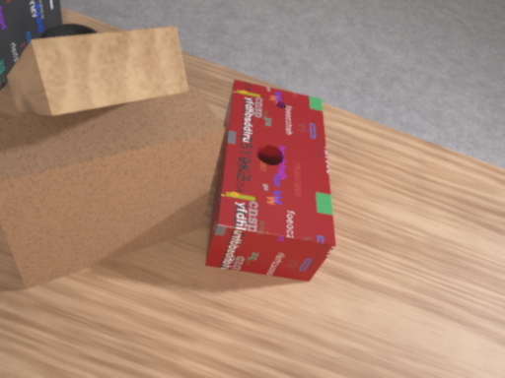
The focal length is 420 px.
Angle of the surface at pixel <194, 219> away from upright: 0°
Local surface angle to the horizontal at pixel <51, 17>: 90°
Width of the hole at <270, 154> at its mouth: 2.4 cm
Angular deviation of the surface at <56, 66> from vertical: 41°
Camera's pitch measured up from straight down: 41°
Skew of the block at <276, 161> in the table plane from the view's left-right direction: 87°
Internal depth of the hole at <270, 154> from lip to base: 2.0 cm
